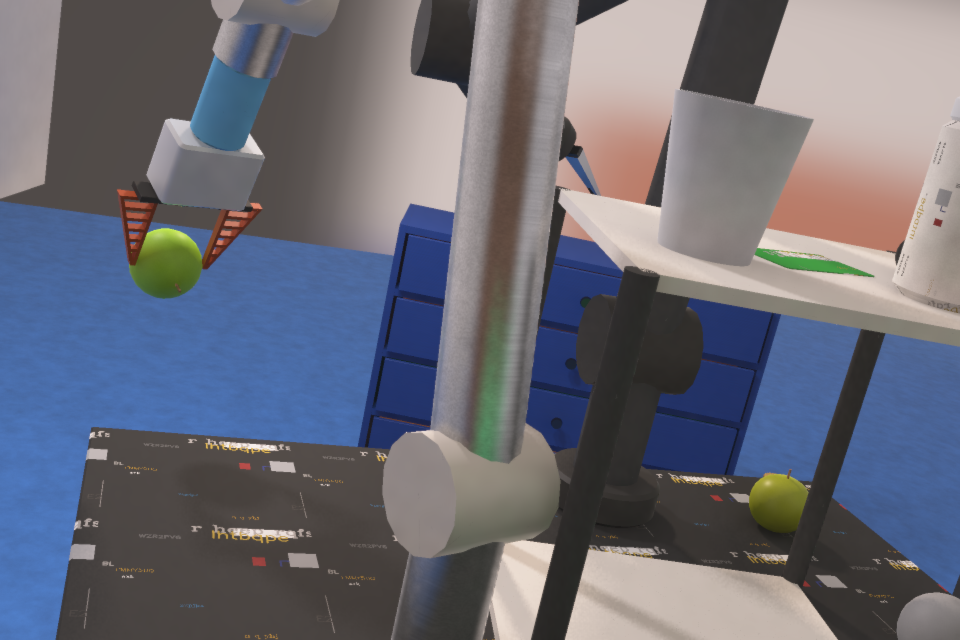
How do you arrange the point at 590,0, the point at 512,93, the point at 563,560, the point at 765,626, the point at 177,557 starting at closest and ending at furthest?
the point at 512,93 → the point at 563,560 → the point at 177,557 → the point at 765,626 → the point at 590,0

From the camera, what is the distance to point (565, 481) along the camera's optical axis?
1.010 m

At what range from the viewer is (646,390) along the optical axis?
39.04 inches

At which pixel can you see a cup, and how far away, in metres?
[725,175], 0.625 metres

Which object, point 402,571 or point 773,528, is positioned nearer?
point 402,571

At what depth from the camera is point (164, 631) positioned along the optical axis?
70.6 centimetres

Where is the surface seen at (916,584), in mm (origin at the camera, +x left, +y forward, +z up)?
(-431, 1026, -261)

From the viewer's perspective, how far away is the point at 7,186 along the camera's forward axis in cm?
499.4

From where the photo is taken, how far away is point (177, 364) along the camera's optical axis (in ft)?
11.087

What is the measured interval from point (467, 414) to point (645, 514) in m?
0.487

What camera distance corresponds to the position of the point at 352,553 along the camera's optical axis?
2.812 feet

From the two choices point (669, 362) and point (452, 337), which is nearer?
point (452, 337)

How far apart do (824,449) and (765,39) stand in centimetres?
36.0

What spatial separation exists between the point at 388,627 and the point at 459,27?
56.3 cm

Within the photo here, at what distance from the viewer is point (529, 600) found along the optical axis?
825mm

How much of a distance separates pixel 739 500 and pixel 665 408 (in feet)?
4.446

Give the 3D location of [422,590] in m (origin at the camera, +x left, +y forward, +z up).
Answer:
(0.034, 0.608, -0.158)

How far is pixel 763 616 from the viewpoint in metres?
0.879
